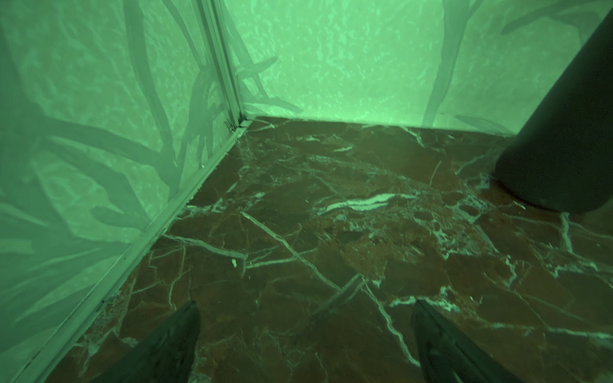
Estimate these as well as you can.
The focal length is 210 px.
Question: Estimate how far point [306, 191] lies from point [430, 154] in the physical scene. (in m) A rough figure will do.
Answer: 0.20 metres

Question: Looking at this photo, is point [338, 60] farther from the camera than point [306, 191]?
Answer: yes

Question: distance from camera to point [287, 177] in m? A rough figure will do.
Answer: 0.30 metres

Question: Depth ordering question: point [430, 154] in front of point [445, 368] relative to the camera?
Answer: no

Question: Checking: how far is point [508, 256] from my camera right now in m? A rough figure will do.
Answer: 0.21 metres

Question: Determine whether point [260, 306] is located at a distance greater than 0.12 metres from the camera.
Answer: yes

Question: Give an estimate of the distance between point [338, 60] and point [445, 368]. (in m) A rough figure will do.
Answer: 0.41 metres

